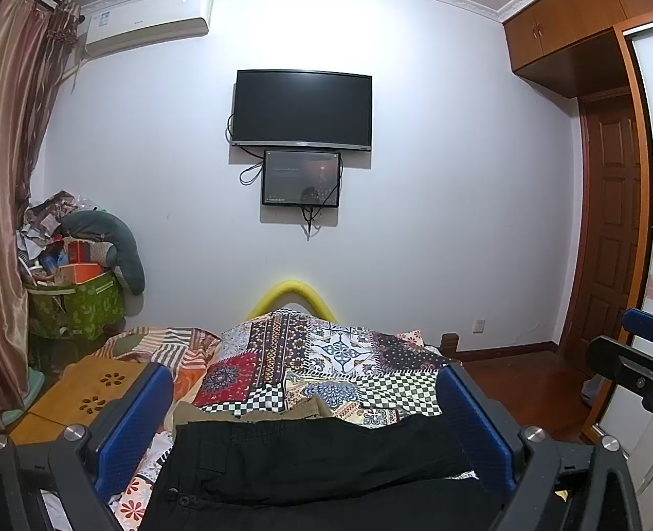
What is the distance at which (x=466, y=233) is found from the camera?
181.0 cm

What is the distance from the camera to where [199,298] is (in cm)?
171.0

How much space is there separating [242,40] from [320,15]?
48.6 centimetres

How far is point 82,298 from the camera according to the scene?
1.188 metres

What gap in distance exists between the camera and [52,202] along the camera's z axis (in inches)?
52.72

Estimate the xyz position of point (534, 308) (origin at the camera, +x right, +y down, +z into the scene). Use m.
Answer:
(1.572, 0.305, 1.993)

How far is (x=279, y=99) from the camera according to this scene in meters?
1.484

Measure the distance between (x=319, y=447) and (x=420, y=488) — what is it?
186 millimetres

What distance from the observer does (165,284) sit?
5.480 ft

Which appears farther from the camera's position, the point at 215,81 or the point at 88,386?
the point at 215,81

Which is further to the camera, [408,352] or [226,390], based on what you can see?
[408,352]

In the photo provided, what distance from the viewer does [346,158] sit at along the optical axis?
1652 millimetres

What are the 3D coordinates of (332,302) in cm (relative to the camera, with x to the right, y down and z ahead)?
(3.8, 21.2, 180.5)

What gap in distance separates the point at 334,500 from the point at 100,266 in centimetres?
163.3

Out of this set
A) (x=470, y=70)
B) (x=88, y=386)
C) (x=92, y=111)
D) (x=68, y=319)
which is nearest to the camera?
(x=88, y=386)

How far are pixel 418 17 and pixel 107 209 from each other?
7.495ft

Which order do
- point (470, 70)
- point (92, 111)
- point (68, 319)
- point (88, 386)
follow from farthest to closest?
1. point (470, 70)
2. point (92, 111)
3. point (68, 319)
4. point (88, 386)

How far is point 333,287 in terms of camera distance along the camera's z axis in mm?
1788

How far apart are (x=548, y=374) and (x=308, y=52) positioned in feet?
8.407

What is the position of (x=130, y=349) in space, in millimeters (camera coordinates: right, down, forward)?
(-713, 303, 965)

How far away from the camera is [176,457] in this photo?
411 mm

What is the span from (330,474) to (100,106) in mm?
2167

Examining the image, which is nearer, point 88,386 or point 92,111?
point 88,386
